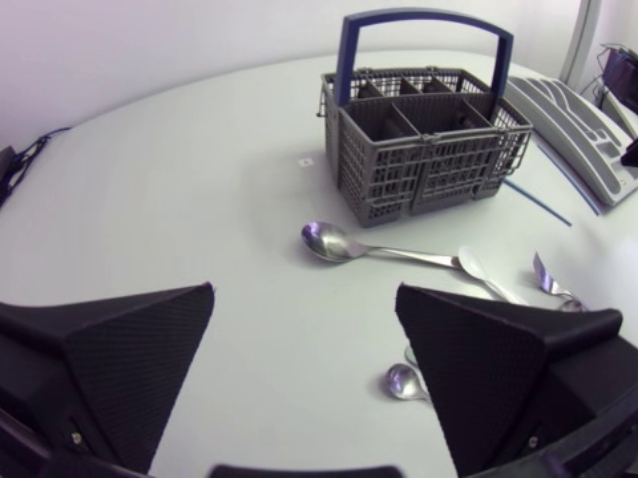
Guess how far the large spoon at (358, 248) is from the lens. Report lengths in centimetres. 30.6 centimetres.
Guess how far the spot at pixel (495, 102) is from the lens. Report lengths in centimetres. 30.8 centimetres.
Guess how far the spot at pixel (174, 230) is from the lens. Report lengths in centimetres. 33.3 centimetres.
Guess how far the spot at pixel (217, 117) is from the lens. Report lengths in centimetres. 47.4 centimetres.
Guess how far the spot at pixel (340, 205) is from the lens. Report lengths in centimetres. 35.3 centimetres.
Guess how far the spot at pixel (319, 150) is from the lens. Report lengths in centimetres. 41.2 centimetres.
